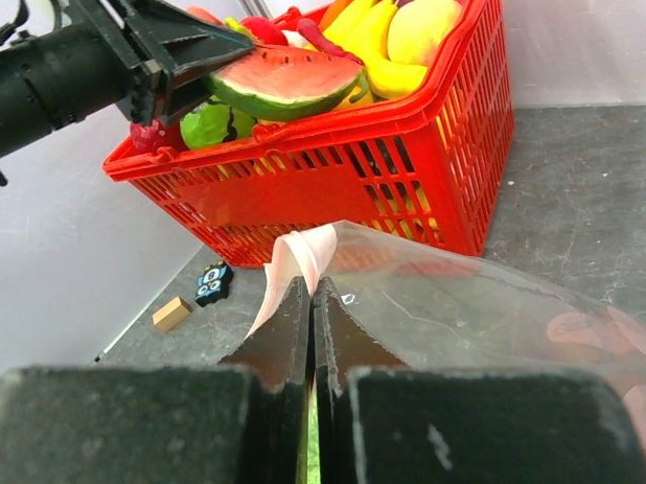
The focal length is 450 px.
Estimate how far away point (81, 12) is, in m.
0.295
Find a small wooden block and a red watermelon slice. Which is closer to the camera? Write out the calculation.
Small wooden block: pixel (174, 312), depth ≈ 66.6 cm
Red watermelon slice: pixel (284, 84), depth ≈ 34.5 cm
Depths: 34.5 < 66.6
Closer: red watermelon slice
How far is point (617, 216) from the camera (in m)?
0.447
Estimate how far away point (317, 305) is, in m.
0.116
